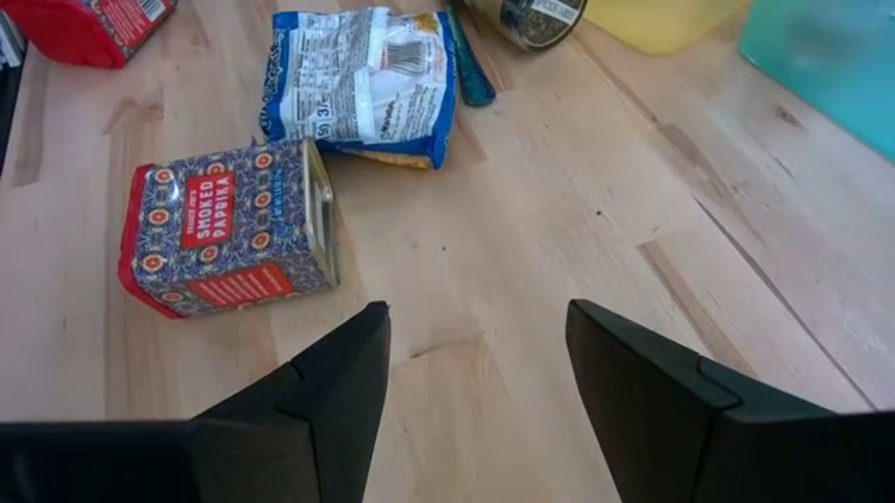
Q: Is the blue snack bag at (361, 70) within 40 centimeters of the gripper's fingertips in a straight line? True or false?
A: True.
Q: If the gripper moves right, does it get farther from the smoked paprika tin at (228, 242)? True or false?
A: True.
Q: quick one: in the image, would the blue snack bag at (361, 70) go down or up to get to the smoked paprika tin at (228, 242)?
A: down
